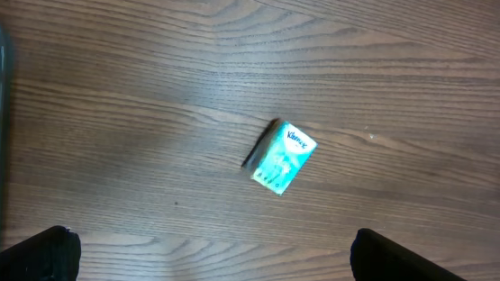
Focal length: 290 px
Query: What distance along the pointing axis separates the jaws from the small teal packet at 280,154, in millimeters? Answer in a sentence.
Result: The forward offset of the small teal packet at 280,154 from the gripper's fingertips along the approach axis is 212 mm.
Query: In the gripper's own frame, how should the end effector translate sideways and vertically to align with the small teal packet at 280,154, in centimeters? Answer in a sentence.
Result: The in-plane displacement from the gripper axis to the small teal packet at 280,154 amounts to 7.5 cm to the right and 8.8 cm down.
